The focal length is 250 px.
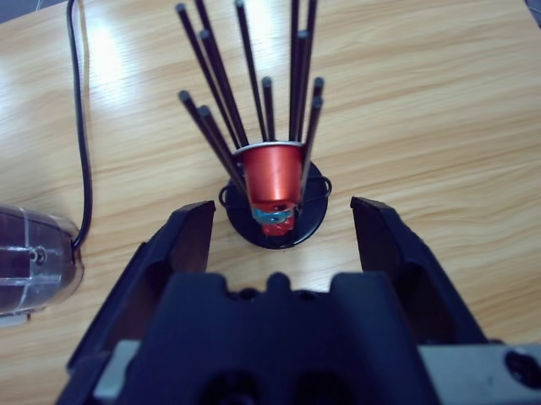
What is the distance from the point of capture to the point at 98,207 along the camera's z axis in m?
0.28

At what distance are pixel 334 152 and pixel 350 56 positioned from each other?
124 mm

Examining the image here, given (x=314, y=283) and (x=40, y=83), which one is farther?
(x=40, y=83)

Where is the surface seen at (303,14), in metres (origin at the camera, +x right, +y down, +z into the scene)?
(0.033, -0.252, 0.314)

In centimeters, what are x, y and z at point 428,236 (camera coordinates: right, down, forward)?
(15.7, 2.3, 26.2)

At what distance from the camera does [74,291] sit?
256 mm

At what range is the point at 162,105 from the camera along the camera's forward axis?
0.30 metres

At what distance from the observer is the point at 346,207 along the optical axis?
10.61 inches

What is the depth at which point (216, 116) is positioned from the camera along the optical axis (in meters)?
0.29

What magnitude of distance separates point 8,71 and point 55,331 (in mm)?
341

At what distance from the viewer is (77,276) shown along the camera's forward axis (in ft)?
0.83

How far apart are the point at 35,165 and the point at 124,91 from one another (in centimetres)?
13.4

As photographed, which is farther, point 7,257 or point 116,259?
point 116,259

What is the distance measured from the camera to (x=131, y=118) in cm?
29.4

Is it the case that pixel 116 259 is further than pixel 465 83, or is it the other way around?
pixel 465 83

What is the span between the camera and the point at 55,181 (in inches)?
11.09

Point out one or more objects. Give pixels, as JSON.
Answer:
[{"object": "cable", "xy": [80, 126]}, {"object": "red capsule", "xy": [272, 173]}, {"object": "thin black rods", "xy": [254, 84]}]

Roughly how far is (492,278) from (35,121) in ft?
1.79
